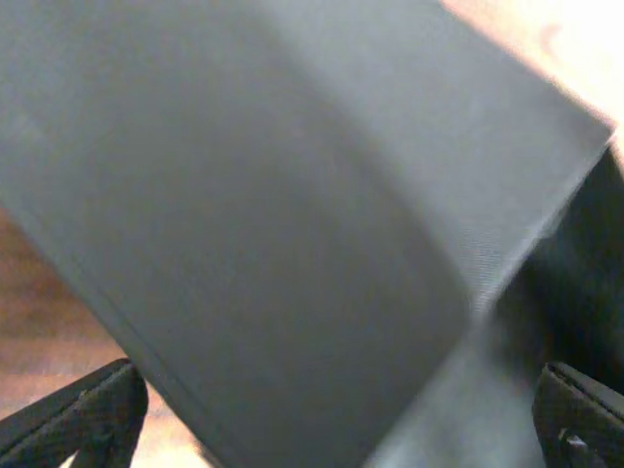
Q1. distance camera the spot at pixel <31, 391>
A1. I'd say 13.3 cm.

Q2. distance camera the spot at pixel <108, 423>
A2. I'd say 8.7 cm.

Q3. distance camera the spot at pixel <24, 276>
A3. I'd say 13.6 cm.

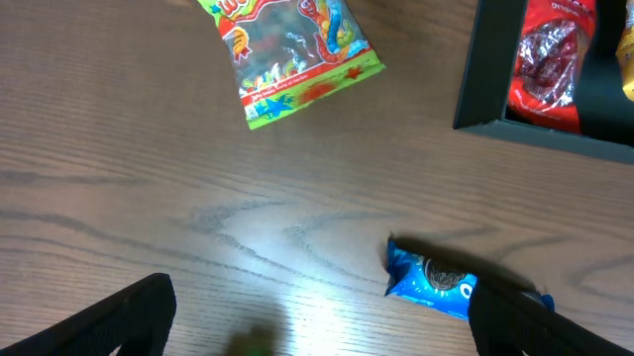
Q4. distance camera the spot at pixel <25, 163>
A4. I'd say 32.2 cm.

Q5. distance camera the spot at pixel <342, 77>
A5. I'd say 30.8 cm.

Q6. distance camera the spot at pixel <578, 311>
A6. I'd say 34.6 cm.

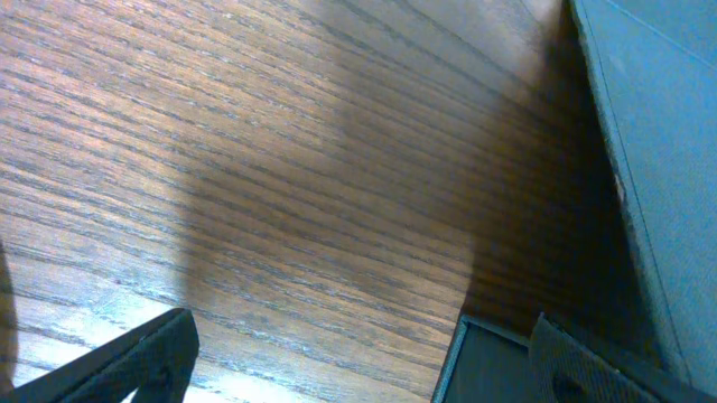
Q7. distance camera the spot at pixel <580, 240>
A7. I'd say 16.6 cm.

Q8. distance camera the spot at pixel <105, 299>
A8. I'd say 11.9 cm.

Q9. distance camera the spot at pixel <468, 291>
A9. I'd say 15.1 cm.

